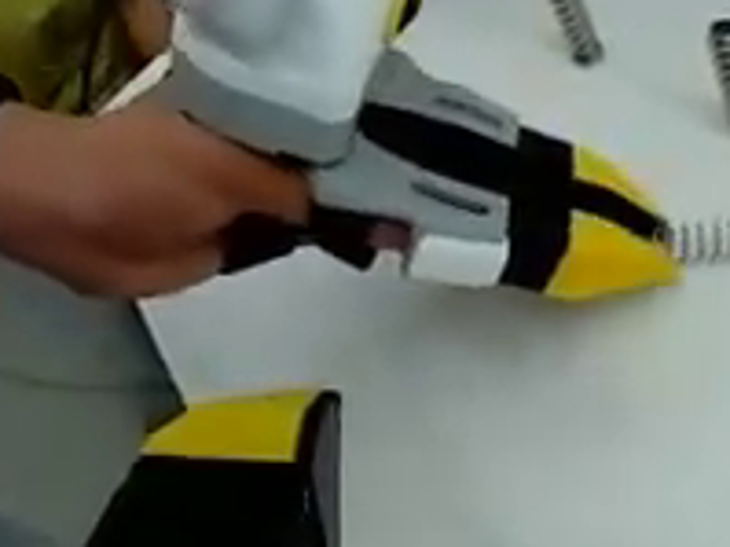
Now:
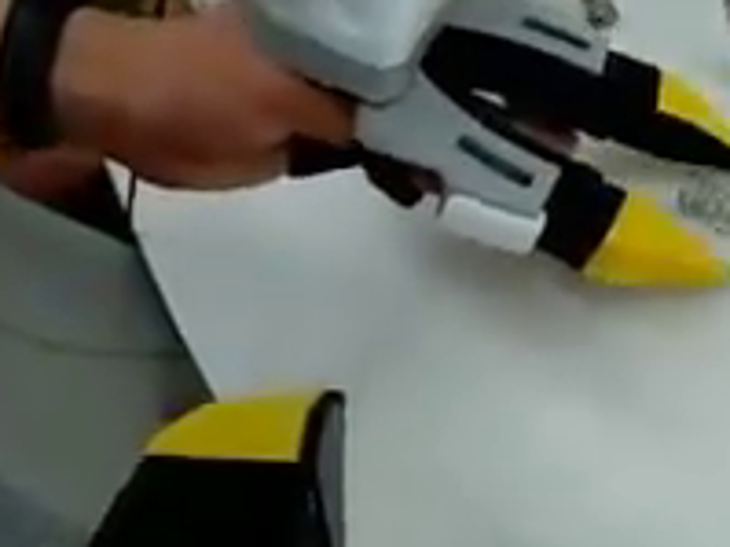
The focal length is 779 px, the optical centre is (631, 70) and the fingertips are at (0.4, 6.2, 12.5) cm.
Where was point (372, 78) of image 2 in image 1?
[320, 137]
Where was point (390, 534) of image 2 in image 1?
out of view
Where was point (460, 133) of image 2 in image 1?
[412, 180]
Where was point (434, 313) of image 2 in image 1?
[412, 354]
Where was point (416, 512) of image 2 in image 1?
[397, 546]
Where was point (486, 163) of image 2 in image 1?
[443, 202]
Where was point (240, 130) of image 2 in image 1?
[184, 210]
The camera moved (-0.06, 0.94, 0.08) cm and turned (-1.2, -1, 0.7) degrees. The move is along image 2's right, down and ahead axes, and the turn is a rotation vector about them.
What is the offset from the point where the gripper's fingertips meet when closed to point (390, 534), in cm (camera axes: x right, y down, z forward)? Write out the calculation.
In image 1: out of view, so can't triangulate
Estimated depth ≈ 22.5 cm
Right of the camera ≈ -8.3 cm
Down from the camera ≈ 16.0 cm
From the fingertips = (right, down, depth) − fingertips = (-8.3, 16.0, 22.5) − (0.4, 6.2, 12.5) = (-8.7, 9.8, 10.0) cm
Between the fingers? no
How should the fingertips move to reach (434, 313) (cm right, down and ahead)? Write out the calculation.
In image 1: (412, 354)
Lens distortion: too large to triangulate
Estimated depth ≈ 29.4 cm
Right of the camera ≈ -7.9 cm
Down from the camera ≈ 9.7 cm
From the fingertips = (right, down, depth) − fingertips = (-7.9, 9.7, 29.4) − (0.4, 6.2, 12.5) = (-8.3, 3.5, 16.9) cm
Between the fingers? no
